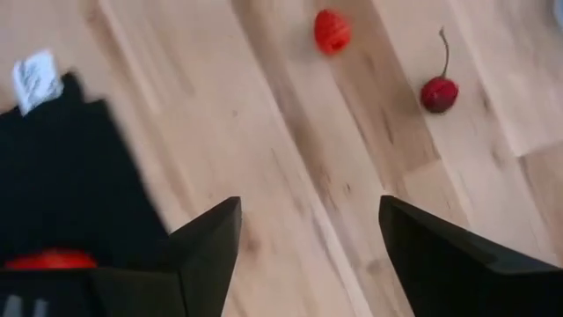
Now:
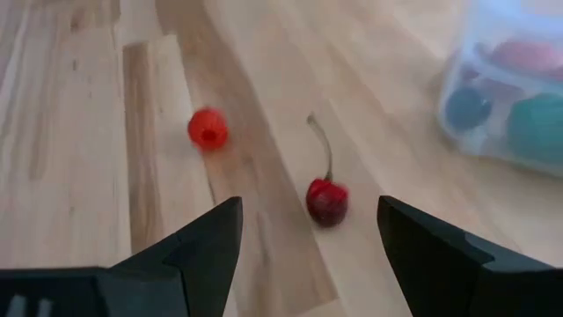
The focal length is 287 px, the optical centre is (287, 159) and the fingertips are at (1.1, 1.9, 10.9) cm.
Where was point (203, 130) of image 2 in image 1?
[335, 43]
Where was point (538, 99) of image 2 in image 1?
out of view
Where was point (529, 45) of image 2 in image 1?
out of view
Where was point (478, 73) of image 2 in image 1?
out of view
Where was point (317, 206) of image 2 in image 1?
[431, 100]
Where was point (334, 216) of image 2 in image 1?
[445, 106]
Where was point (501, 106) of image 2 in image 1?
out of view
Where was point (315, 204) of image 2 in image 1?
[430, 99]
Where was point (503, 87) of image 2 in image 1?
out of view
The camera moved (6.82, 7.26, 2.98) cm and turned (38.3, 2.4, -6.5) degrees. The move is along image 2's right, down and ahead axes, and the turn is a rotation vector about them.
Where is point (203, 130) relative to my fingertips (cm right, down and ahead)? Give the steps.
In image 1: (335, 43)
Lens distortion: small
Without the rotation = (335, 43) rotated by (-38.3, -2.4, 6.5) degrees = (322, 248)
Disparity in x = 322 - 203 = 119 px
Pixels from centre = 322 - 287 = 35 px
Depth = (focal length * move right - pixels from centre * move ahead) / disparity = (287 * 6.82 - 35 * 2.98) / 119 = (1957.34 - 104.3) / 119 = 1853.04 / 119 = 15.6 cm
Right of the camera = (x - centre x) * depth / focal length = (203 - 287) * 15.6 / 287 = -4.6 cm
Down from the camera = (y - centre y) * depth / focal length = (130 - 159) * 15.6 / 287 = -1.6 cm
Offset = (right, down, depth) - fingertips = (-4.6, -1.6, 15.6) - (1.1, 1.9, 10.9) = (-5.7, -3.5, 4.7) cm
Would closing now pinch that exact spot? no
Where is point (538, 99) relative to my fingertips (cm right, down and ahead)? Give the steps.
In image 1: out of view, so can't triangulate
Estimated depth: about 11.7 cm
Right of the camera: about 10.4 cm
Down from the camera: about -2.5 cm
Offset = (right, down, depth) - fingertips = (10.4, -2.5, 11.7) - (1.1, 1.9, 10.9) = (9.3, -4.4, 0.8) cm
Would closing now pinch that exact spot? no
